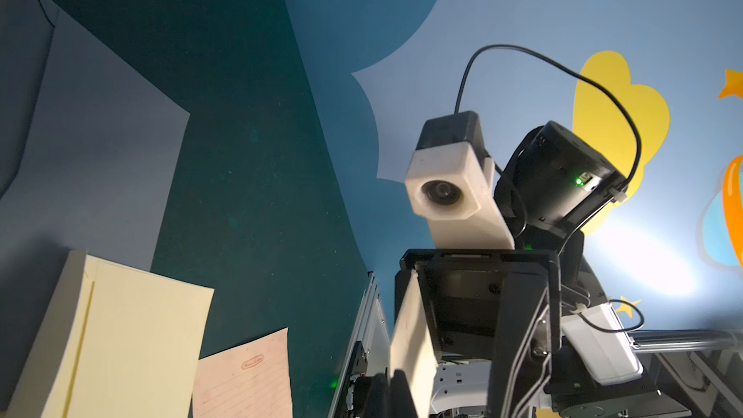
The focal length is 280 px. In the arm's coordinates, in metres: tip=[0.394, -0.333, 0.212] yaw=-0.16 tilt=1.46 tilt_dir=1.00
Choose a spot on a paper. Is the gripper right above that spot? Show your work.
Paper: at (106, 380)
Going straight down, the gripper lands at: (4, 400)
Gap right in the picture ~ 0.040 m
Gap up in the picture ~ 0.016 m
Picture right, in the arm's axes = (cos(yaw), sin(yaw)) = (cos(-0.16), sin(-0.16)) = (0.987, -0.159)
Picture up, in the arm's axes = (-sin(yaw), cos(yaw)) = (0.159, 0.987)
Move = gap right * picture right + gap up * picture up = 0.040 * (0.987, -0.159) + 0.016 * (0.159, 0.987) = (0.042, 0.009) m
New position = tip + move = (0.394, -0.333) + (0.042, 0.009) = (0.436, -0.324) m
Distance to move = sqrt(0.042**2 + 0.009**2) = 0.043 m
Lined up (within 0.02 m)? 0.043 >= 0.02, so no
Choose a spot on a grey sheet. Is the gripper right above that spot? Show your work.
Grey sheet: at (87, 194)
Going straight down, the gripper lands at: (4, 400)
Gap right in the picture ~ -0.028 m (as if seen from straight overhead; perspective puts the point's pixel right of the landing spot)
Gap up in the picture ~ 0.104 m
Picture right, in the arm's axes = (cos(yaw), sin(yaw)) = (cos(-0.16), sin(-0.16)) = (0.987, -0.159)
Picture up, in the arm's axes = (-sin(yaw), cos(yaw)) = (0.159, 0.987)
Move = gap right * picture right + gap up * picture up = -0.028 * (0.987, -0.159) + 0.104 * (0.159, 0.987) = (-0.011, 0.107) m
New position = tip + move = (0.394, -0.333) + (-0.011, 0.107) = (0.383, -0.226) m
Distance to move = sqrt((-0.011)**2 + 0.107**2) = 0.108 m
Lined up (within 0.02 m)? 0.108 >= 0.02, so no
